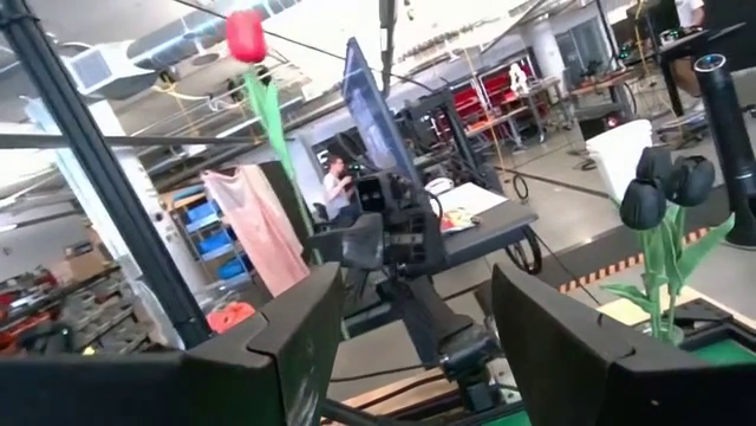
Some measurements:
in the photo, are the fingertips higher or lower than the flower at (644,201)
lower

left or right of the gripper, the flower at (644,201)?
right

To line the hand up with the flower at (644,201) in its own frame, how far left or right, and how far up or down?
21.2 cm right, then 4.7 cm down

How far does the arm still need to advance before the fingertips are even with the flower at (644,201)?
21.0 cm

